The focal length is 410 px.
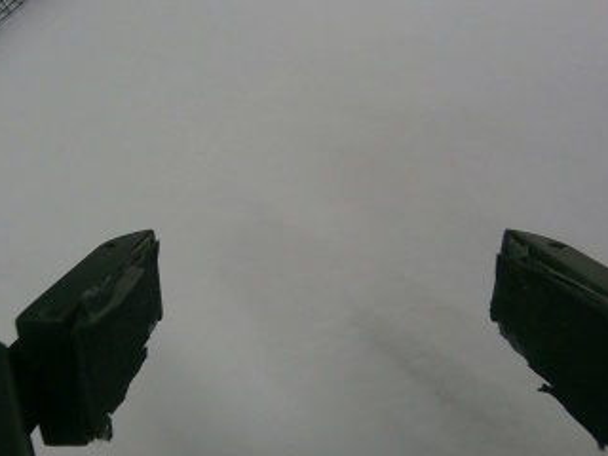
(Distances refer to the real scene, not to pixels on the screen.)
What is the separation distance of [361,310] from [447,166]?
7.3cm

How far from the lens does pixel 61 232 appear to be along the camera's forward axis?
0.206 m

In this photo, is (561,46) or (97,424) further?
(561,46)

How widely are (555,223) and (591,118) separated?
54 mm

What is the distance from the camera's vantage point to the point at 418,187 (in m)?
0.177

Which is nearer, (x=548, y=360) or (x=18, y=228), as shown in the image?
(x=548, y=360)

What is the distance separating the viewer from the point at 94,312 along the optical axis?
68 millimetres

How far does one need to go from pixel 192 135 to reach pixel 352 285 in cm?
12.1

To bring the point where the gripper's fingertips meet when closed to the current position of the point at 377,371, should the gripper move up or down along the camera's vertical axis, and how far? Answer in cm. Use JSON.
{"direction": "down", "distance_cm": 4.2}

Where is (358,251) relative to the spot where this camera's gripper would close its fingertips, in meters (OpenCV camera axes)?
(0.017, 0.001, 0.056)

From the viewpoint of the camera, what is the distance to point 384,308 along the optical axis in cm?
15.6

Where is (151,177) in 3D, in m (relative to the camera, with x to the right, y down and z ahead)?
(-0.080, -0.026, 0.211)

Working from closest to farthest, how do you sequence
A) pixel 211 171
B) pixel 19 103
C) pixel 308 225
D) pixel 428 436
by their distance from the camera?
pixel 428 436
pixel 308 225
pixel 211 171
pixel 19 103

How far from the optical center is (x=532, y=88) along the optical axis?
0.619ft

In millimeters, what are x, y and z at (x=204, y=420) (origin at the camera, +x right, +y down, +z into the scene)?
(-37, 71, 150)

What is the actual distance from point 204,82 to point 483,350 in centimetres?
19.8

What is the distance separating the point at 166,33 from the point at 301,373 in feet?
0.771

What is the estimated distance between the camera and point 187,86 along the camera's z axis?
0.239 m

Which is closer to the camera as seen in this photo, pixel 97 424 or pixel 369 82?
pixel 97 424

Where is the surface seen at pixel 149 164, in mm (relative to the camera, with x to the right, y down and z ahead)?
(-82, -34, 216)

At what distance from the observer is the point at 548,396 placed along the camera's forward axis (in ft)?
0.436

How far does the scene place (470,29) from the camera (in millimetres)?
214

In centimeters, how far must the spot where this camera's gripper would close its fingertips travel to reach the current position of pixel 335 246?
6.0

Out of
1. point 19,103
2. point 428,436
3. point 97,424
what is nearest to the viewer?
point 97,424

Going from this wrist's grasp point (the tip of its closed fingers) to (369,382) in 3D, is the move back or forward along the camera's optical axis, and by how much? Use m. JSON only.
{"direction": "forward", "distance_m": 0.032}

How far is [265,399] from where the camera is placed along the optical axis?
0.489 ft

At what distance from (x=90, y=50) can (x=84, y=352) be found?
0.920 ft
